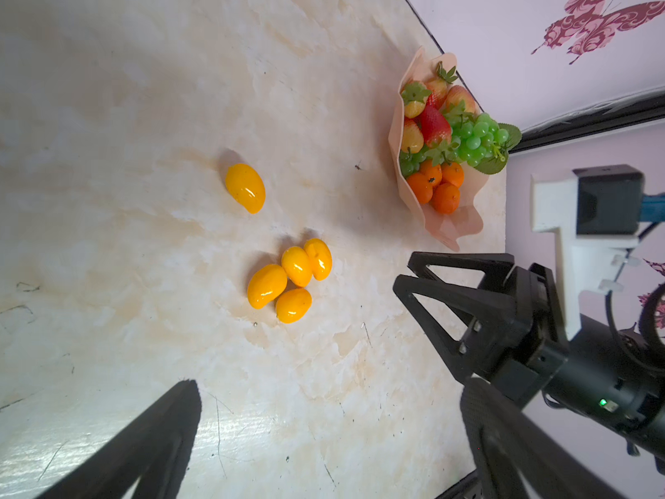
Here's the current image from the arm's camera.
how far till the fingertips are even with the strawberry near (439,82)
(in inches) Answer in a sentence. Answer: Projected onto the approach axis, the distance from the fingertips to the strawberry near (439,82) comes to 14.2 in.
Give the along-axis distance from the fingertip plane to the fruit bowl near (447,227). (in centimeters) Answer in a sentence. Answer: The forward distance from the fingertips along the approach axis to the fruit bowl near (447,227) is 31.3 cm.
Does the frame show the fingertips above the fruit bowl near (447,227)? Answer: No.
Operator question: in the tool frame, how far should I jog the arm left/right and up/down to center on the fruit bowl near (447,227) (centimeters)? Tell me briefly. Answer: Shift 17.9 cm to the right and 8.3 cm down.
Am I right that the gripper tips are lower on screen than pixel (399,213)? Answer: Yes.
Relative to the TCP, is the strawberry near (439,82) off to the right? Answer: yes
